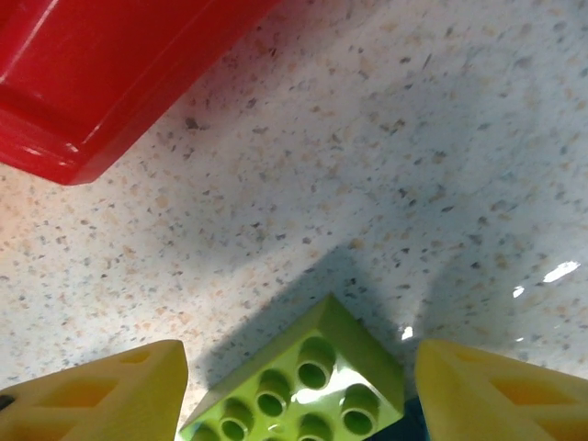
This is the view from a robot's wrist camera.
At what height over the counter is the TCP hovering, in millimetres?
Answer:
around 17 millimeters
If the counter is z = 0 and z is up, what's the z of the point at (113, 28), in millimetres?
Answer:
around 40 millimeters
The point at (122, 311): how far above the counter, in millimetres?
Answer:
around 0 millimeters
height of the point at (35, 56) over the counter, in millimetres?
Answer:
around 45 millimeters
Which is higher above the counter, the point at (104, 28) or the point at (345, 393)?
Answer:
the point at (104, 28)
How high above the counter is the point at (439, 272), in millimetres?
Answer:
around 0 millimeters
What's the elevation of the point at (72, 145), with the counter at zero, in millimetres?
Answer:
around 34 millimeters
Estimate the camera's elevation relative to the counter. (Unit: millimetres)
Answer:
around 95 millimeters
